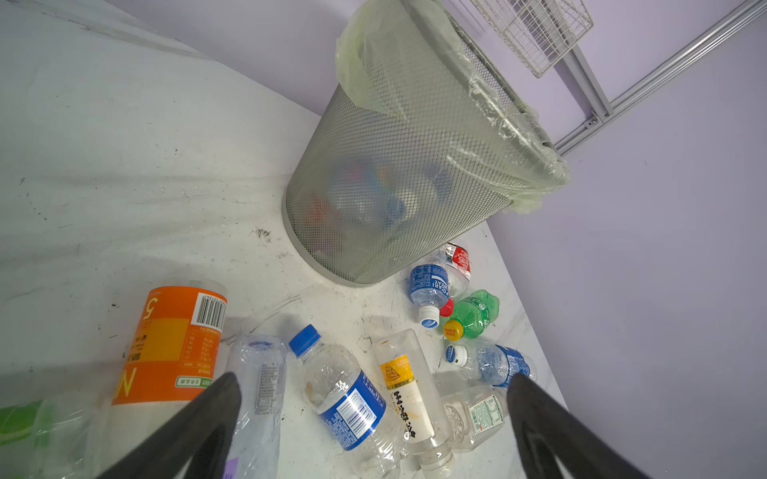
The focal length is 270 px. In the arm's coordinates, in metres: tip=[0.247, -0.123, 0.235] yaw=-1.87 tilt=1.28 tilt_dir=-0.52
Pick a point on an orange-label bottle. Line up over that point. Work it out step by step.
Orange-label bottle: pixel (174, 348)
Spot straight below the gripper: (218, 450)
Offset right in the picture ~ -0.063 m
Offset up in the picture ~ 0.048 m
Picture right, in the arm's axes = (cos(yaw), sin(yaw)) = (cos(-1.87), sin(-1.87)) = (-0.295, -0.956)
Picture up, in the arm's axes = (-sin(yaw), cos(yaw)) = (0.956, -0.295)
Move = offset right * picture right + offset up * picture up = -0.063 * (-0.295, -0.956) + 0.048 * (0.956, -0.295) = (0.064, 0.046) m
Target = tip + move = (0.247, -0.123) + (0.064, 0.046) = (0.311, -0.077) m
Length of the move = sqrt(0.064**2 + 0.046**2) = 0.079 m
Lined up already (within 0.02 m)? 0.079 >= 0.02, so no
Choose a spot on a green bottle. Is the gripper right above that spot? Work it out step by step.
Green bottle: pixel (475, 311)
Spot straight below the gripper: (218, 450)
Offset right in the picture ~ 0.336 m
Offset up in the picture ~ 0.198 m
Picture right, in the arm's axes = (cos(yaw), sin(yaw)) = (cos(-1.87), sin(-1.87)) = (-0.295, -0.956)
Picture up, in the arm's axes = (-sin(yaw), cos(yaw)) = (0.956, -0.295)
Move = offset right * picture right + offset up * picture up = 0.336 * (-0.295, -0.956) + 0.198 * (0.956, -0.295) = (0.090, -0.380) m
Target = tip + move = (0.247, -0.123) + (0.090, -0.380) = (0.337, -0.503) m
Length of the move = sqrt(0.090**2 + (-0.380)**2) = 0.391 m
Lined up (within 0.02 m)? 0.391 >= 0.02, so no
